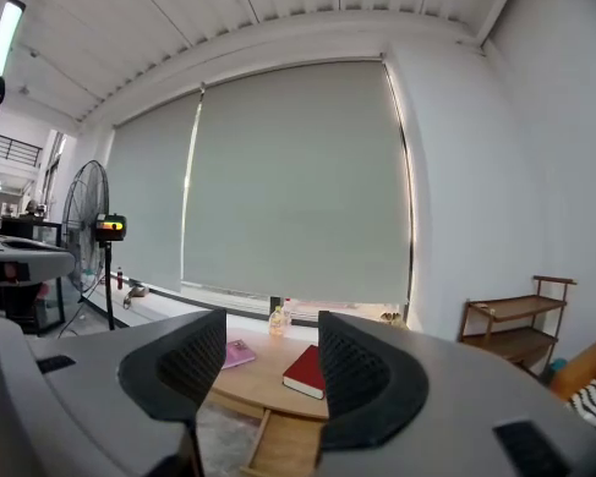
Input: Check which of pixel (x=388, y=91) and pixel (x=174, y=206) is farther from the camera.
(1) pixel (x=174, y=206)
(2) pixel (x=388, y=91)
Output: 1
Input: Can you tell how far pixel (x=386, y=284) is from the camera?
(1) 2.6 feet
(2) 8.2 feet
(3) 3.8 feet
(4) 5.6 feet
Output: 3
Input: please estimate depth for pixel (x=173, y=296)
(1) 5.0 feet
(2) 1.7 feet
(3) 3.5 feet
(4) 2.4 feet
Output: 1
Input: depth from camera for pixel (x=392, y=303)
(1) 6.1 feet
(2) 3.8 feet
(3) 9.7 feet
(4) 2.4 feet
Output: 2
